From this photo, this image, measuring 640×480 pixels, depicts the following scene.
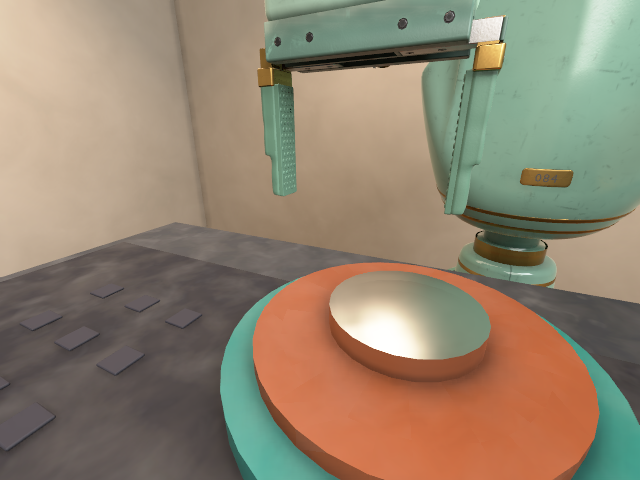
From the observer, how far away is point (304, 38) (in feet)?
0.533

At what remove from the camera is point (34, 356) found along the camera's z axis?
21.6 cm

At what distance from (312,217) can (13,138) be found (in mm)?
1317

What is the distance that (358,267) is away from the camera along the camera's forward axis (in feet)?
0.924

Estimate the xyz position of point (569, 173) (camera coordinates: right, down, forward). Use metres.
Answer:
(0.344, -0.092, 0.404)

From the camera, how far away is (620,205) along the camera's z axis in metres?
0.410

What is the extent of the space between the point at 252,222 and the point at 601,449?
1894mm

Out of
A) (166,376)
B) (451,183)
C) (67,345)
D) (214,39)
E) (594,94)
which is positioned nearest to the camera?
(451,183)

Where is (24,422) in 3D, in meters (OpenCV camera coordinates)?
(-0.166, 0.102, 0.164)

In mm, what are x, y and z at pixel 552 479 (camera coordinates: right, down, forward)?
(88, 91, 111)

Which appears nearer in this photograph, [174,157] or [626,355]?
[626,355]

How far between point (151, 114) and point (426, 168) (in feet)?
4.939

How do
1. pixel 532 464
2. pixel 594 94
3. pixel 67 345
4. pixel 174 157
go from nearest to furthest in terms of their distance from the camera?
pixel 532 464 < pixel 67 345 < pixel 594 94 < pixel 174 157

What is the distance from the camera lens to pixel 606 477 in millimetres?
123

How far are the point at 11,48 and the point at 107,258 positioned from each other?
1377mm

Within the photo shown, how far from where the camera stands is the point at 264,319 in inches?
8.08

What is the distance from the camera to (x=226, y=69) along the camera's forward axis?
1650mm

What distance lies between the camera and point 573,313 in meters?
0.284

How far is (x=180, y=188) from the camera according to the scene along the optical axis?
1.878 m

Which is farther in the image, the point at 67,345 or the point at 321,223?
the point at 321,223

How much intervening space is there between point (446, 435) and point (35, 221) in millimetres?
1702

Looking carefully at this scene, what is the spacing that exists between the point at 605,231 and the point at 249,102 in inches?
69.53

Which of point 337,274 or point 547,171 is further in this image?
point 547,171
